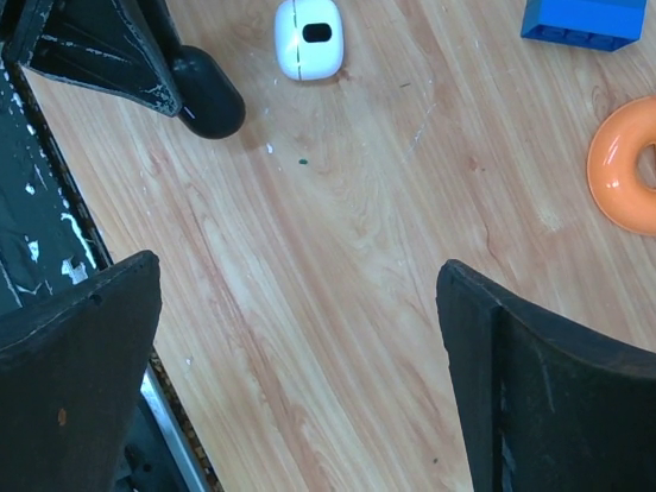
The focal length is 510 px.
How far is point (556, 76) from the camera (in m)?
0.35
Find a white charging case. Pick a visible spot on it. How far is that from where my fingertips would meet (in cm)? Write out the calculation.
Where the fingertips would meet: at (297, 265), depth ~ 14.9 cm
White charging case: at (307, 17), depth ~ 32.8 cm
Forward = object depth - fingertip depth = 32.8 - 14.9 = 17.9 cm
Right of the fingertips ~ -0.1 cm
Down from the fingertips ~ -13.8 cm
Straight-line distance = sqrt(forward**2 + right**2 + down**2) = sqrt(17.9**2 + (-0.1)**2 + (-13.8)**2) = 22.6 cm
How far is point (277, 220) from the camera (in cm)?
36.0
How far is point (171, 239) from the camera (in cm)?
36.3
